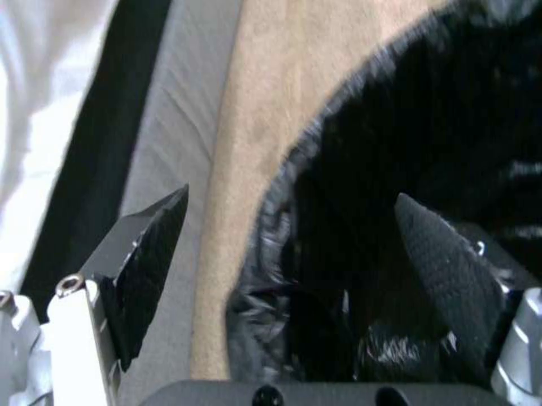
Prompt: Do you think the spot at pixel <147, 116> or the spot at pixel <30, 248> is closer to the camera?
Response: spot at pixel <30, 248>

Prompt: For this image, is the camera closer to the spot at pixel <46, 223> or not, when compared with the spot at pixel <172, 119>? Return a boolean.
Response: true

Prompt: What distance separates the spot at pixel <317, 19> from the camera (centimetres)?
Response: 62.3

